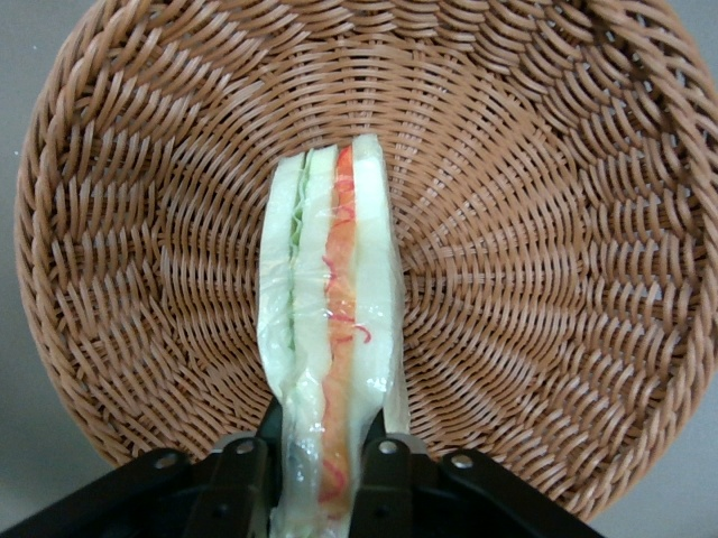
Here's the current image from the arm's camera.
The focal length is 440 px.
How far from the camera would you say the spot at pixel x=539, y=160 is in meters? around 0.198 m
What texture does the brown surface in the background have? It has a woven wicker texture, with strands circling around a center.
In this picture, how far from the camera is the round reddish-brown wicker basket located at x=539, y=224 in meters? around 0.203 m
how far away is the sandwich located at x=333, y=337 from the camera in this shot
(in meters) around 0.140 m
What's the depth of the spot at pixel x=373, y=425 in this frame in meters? around 0.132 m
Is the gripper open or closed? It is partly open, with its jaws closed around an item between them.
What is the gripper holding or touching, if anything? It is holding a sandwich in clear plastic wrap.
